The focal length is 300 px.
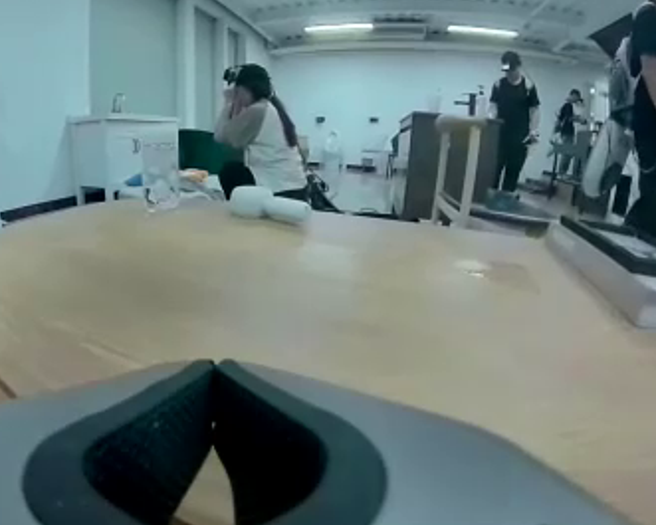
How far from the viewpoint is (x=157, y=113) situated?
3.018 meters

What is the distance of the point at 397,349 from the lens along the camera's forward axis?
0.701 feet

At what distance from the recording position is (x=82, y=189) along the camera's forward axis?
1.910 metres

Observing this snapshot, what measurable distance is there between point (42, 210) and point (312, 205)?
215.2 centimetres

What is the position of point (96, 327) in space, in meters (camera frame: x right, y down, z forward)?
(-0.155, 0.052, 0.166)

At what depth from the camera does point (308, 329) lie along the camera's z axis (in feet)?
0.721

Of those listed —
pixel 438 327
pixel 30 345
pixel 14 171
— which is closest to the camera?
pixel 30 345

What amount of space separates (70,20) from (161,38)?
1.584 metres

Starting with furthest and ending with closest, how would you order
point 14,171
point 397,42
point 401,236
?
point 397,42, point 14,171, point 401,236

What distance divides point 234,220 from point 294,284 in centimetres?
22.0

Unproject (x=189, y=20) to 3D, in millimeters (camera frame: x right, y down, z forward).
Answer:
(-1610, -3211, 2889)

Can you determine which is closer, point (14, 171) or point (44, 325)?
point (44, 325)

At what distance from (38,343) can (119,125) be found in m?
2.439

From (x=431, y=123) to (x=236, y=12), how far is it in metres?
4.295

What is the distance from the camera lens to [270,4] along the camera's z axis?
3.892 m

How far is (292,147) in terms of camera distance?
1.597 meters

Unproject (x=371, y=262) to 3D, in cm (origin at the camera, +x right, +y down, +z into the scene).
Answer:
(4.9, 0.0, 35.2)

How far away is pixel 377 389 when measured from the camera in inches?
6.96

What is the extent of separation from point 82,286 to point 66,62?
9.138ft

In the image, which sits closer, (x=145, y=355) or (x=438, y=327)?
(x=145, y=355)

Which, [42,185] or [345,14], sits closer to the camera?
[42,185]

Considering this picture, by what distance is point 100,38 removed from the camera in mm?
1862

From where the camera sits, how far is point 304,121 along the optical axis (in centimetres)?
543.8
